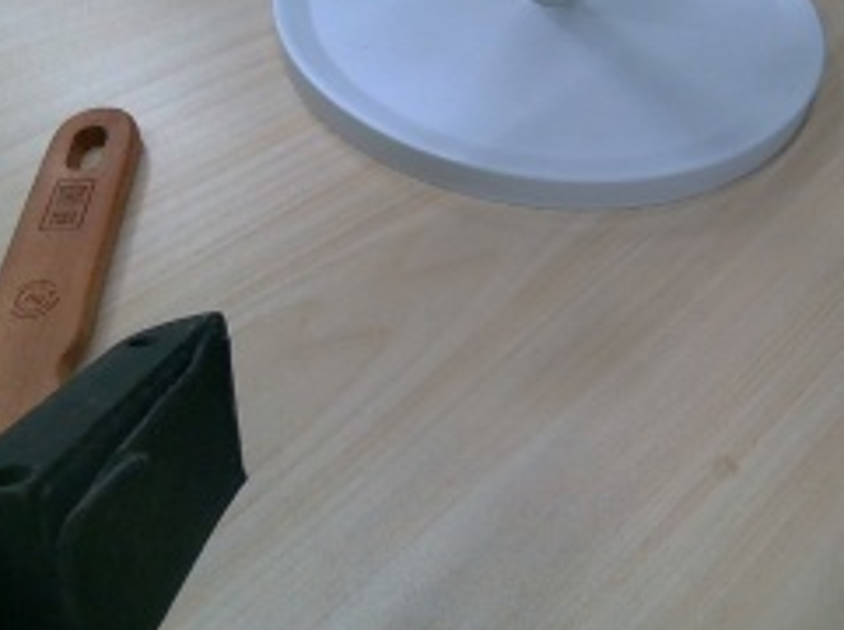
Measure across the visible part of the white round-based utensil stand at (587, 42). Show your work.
Physical span ≈ 19.8 cm
Endpoints: (281, 42), (821, 42)
Span in the image = 821 - 281 = 540 px
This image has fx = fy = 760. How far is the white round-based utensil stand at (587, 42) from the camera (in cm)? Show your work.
Depth = focal length · physical span / span in the image = 760 · 19.8 / 540 = 27.9 cm
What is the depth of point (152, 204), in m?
0.227
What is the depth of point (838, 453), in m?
0.193
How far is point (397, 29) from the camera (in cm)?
27.1
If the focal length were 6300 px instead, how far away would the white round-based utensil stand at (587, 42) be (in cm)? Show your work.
Depth = focal length · physical span / span in the image = 6300 · 19.8 / 540 = 231.0 cm
